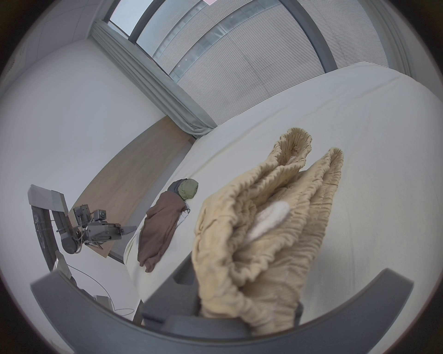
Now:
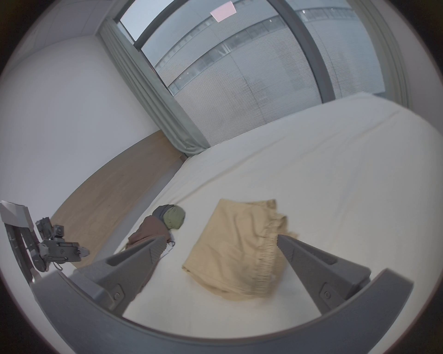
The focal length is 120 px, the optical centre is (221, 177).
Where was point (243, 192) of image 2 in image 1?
[251, 156]
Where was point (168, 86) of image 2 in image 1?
[169, 73]
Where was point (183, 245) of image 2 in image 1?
[196, 210]
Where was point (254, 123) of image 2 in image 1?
[259, 100]
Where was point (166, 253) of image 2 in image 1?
[182, 220]
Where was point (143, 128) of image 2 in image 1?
[150, 116]
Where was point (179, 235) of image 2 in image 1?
[193, 202]
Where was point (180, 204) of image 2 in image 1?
[193, 177]
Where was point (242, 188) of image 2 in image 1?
[249, 153]
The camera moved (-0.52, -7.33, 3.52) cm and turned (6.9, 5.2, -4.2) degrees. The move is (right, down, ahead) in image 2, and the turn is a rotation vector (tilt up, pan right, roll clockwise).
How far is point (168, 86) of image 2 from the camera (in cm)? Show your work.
Match in image 1: (169, 73)
Lens distortion: too large to triangulate
Estimated depth ≈ 104.6 cm
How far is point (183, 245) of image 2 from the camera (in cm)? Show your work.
Match in image 1: (196, 210)
Lens distortion: too large to triangulate
Estimated depth ≈ 38.1 cm
